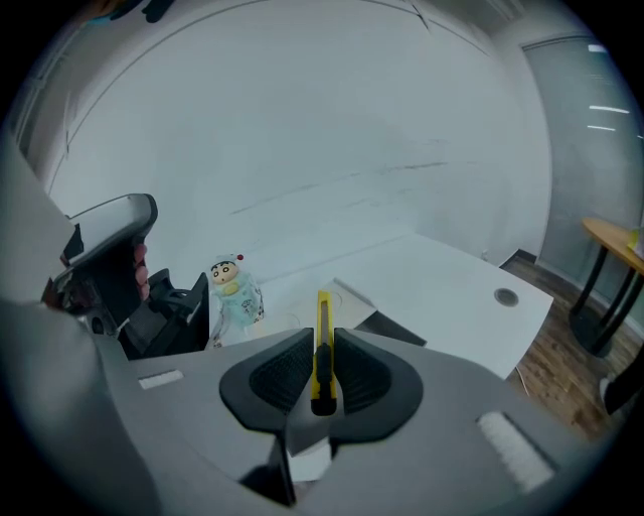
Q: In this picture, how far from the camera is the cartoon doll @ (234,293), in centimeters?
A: 30.1 centimeters
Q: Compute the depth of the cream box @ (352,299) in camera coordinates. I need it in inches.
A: 11.6 inches
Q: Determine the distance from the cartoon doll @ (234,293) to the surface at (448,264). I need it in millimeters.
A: 594 millimeters
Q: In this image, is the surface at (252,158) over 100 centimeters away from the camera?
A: no
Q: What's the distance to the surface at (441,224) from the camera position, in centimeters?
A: 66.1 centimeters
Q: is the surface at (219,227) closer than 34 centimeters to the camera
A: no
